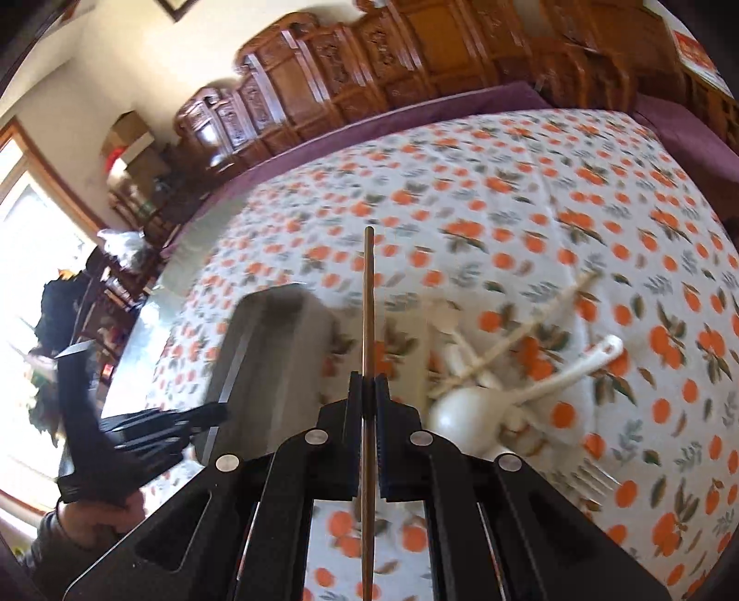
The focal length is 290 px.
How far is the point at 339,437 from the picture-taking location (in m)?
0.082

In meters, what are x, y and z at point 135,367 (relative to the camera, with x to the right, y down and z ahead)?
(-0.598, 0.143, 0.541)

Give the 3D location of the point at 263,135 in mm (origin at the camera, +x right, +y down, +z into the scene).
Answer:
(-566, -961, 1259)

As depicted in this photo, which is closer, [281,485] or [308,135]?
[281,485]

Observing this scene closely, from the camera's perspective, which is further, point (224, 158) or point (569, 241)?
point (224, 158)

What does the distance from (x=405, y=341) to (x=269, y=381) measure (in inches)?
6.58

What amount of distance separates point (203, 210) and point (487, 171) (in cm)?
161.4

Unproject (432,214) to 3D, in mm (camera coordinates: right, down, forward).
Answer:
(84, -126, 348)

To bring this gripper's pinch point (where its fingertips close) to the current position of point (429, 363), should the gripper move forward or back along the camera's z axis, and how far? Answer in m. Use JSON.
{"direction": "forward", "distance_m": 0.116}

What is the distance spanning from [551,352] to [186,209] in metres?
2.055

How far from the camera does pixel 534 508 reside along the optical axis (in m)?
0.050

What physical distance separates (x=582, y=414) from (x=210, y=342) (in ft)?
1.618

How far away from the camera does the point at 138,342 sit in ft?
2.004

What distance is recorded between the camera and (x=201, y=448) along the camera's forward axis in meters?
0.243

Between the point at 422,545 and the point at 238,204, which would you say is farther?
the point at 238,204

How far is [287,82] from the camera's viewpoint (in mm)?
999

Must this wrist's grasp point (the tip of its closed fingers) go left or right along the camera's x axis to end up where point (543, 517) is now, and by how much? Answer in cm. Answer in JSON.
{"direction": "right", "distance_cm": 4.3}

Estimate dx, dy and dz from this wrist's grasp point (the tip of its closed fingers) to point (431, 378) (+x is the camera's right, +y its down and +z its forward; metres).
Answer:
(0.054, 0.021, 0.108)

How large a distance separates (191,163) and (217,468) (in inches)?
85.73

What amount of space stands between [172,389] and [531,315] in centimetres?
54.1

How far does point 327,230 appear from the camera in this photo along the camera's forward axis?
430mm

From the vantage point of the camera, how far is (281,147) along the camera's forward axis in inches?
50.99

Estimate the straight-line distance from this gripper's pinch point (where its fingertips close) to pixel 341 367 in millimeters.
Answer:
158

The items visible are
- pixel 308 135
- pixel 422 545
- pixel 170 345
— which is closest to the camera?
pixel 422 545

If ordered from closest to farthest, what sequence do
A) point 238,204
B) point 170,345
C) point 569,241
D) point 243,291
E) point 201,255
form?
point 569,241 → point 243,291 → point 170,345 → point 201,255 → point 238,204

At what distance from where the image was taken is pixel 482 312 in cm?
24.8

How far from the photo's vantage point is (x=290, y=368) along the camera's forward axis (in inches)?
9.38
